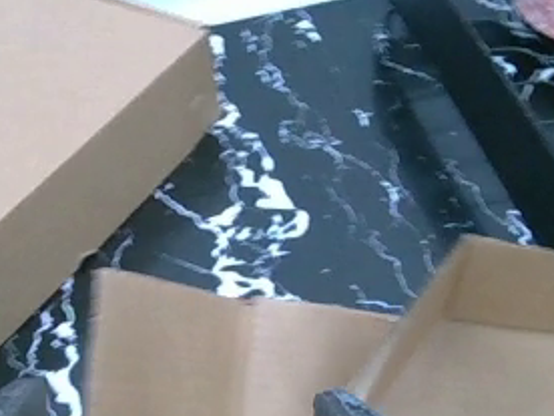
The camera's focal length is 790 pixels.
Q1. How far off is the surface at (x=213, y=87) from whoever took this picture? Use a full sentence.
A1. The surface at (x=213, y=87) sits 48.0 centimeters from the camera.

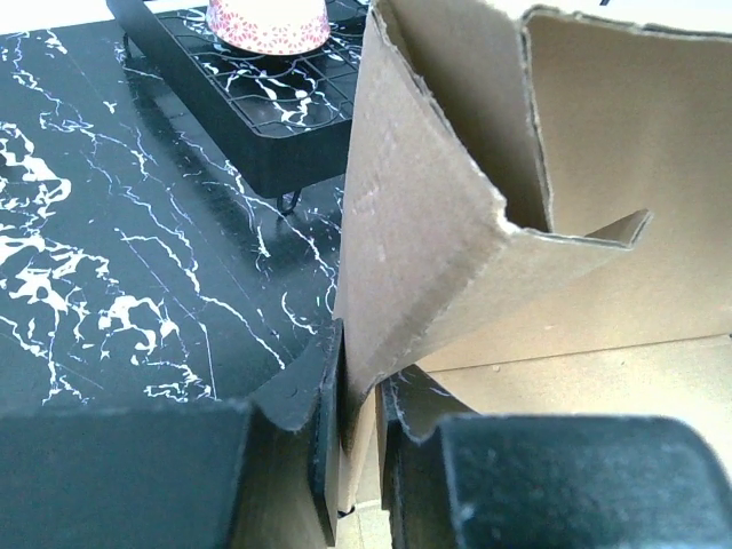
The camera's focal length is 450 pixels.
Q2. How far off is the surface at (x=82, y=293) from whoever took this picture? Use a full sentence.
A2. The surface at (x=82, y=293) sits 25.7 centimeters from the camera.

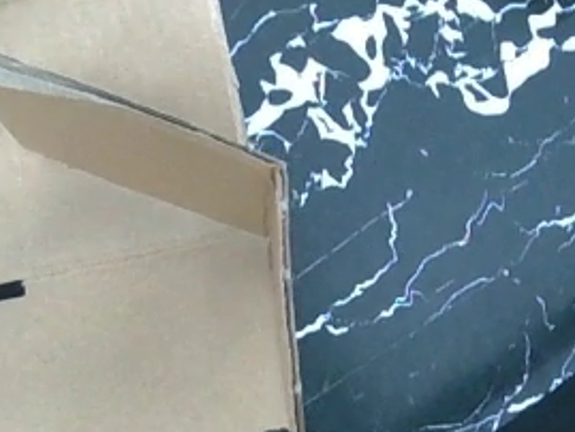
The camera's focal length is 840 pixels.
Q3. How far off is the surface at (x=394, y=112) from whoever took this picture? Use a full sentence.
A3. The surface at (x=394, y=112) sits 31.6 centimeters from the camera.

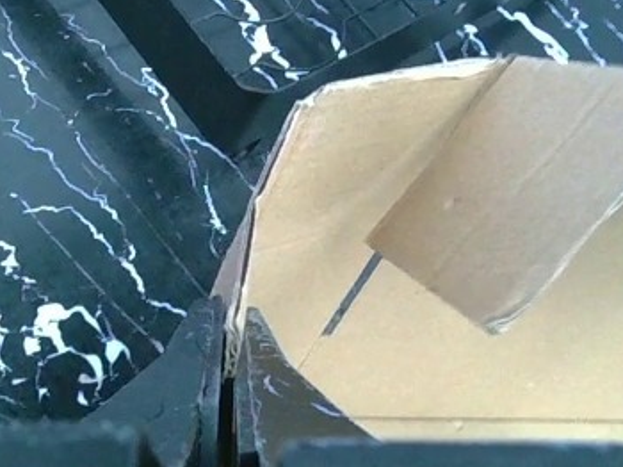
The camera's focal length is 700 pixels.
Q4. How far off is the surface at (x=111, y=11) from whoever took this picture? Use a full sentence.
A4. The surface at (x=111, y=11) sits 32.6 centimeters from the camera.

